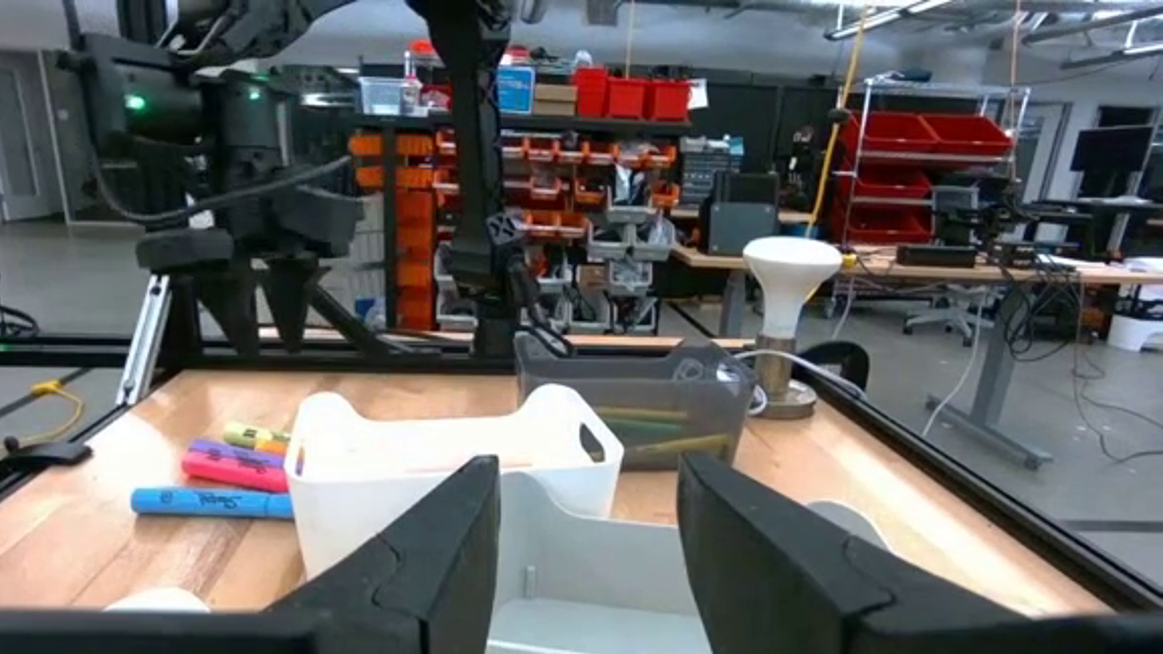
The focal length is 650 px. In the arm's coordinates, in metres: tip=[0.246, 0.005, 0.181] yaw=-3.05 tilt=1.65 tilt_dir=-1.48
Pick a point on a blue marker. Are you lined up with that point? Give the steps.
Blue marker: pixel (156, 501)
Going straight down, the gripper lands: below the image
Offset right in the image ~ -0.257 m
Offset up in the image ~ 0.305 m
Image right, in the arm's axes = (cos(yaw), sin(yaw)) = (cos(-3.05), sin(-3.05)) = (-0.996, -0.091)
Image up, in the arm's axes = (-sin(yaw), cos(yaw)) = (0.091, -0.996)
Move = offset right * image right + offset up * image up = -0.257 * (-0.996, -0.091) + 0.305 * (0.091, -0.996) = (0.284, -0.280) m
New position = tip + move = (0.246, 0.005) + (0.284, -0.280) = (0.530, -0.275) m
Length of the move = sqrt(0.284**2 + (-0.280)**2) = 0.399 m
Lined up (within 0.02 m)? 0.399 >= 0.02, so no
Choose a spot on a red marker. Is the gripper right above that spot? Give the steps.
Red marker: pixel (237, 471)
Going straight down, the gripper lands: below the image
Offset right in the image ~ -0.217 m
Offset up in the image ~ 0.343 m
Image right, in the arm's axes = (cos(yaw), sin(yaw)) = (cos(-3.05), sin(-3.05)) = (-0.996, -0.091)
Image up, in the arm's axes = (-sin(yaw), cos(yaw)) = (0.091, -0.996)
Move = offset right * image right + offset up * image up = -0.217 * (-0.996, -0.091) + 0.343 * (0.091, -0.996) = (0.247, -0.322) m
New position = tip + move = (0.246, 0.005) + (0.247, -0.322) = (0.493, -0.317) m
Length of the move = sqrt(0.247**2 + (-0.322)**2) = 0.406 m
Lined up (within 0.02 m)? 0.406 >= 0.02, so no
